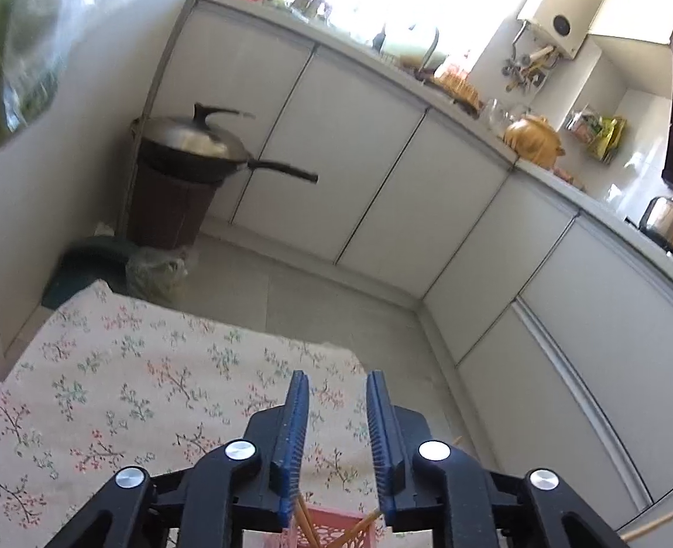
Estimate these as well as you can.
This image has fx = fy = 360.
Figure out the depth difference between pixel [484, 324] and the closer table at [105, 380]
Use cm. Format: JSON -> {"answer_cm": 76.2}
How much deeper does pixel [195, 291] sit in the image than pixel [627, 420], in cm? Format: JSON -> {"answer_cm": 43.2}
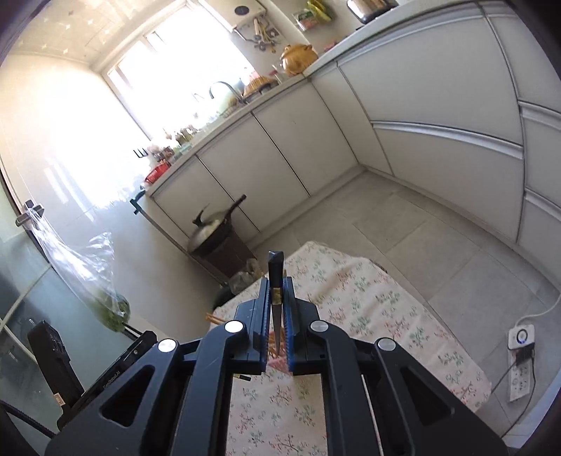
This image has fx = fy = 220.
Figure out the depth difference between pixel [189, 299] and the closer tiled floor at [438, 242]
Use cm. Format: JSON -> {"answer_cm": 33.9}
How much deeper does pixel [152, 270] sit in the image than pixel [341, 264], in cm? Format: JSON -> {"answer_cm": 31.4}
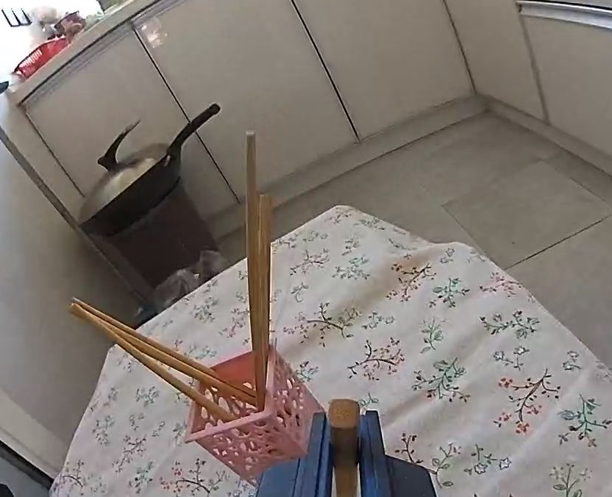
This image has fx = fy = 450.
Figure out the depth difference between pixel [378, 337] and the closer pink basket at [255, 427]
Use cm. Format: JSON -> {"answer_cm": 14.2}
